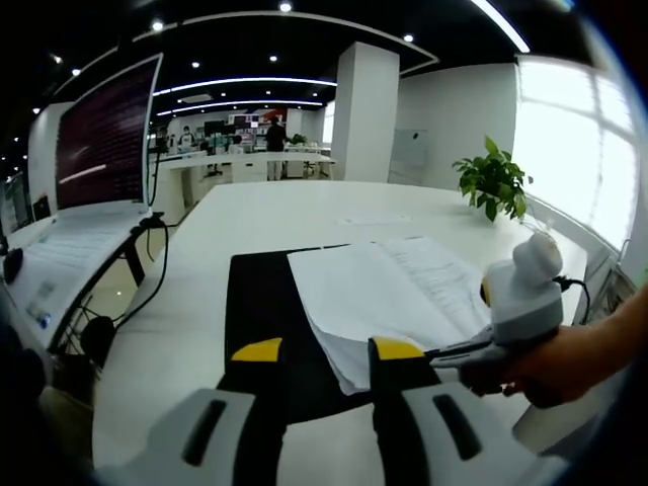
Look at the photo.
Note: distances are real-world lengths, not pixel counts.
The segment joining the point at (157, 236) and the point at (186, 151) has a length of 373.0 cm.
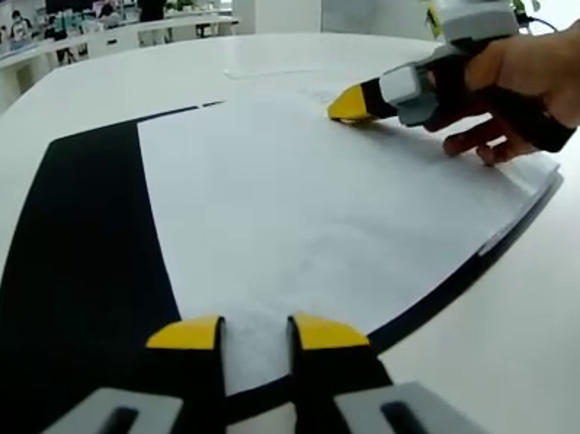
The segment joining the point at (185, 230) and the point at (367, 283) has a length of 10.4 cm.
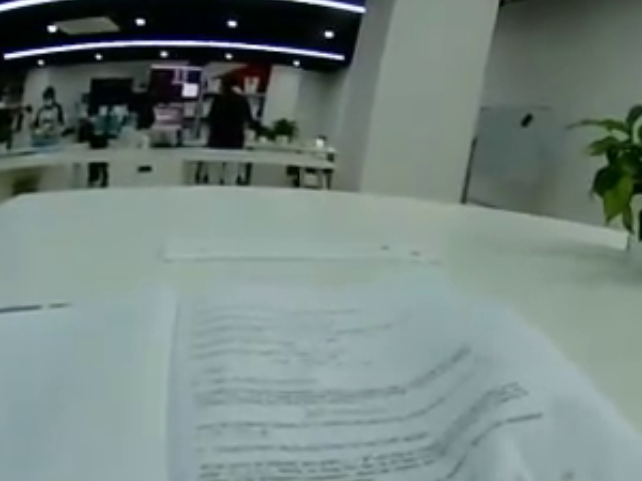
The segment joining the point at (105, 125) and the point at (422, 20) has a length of 419.4 cm.
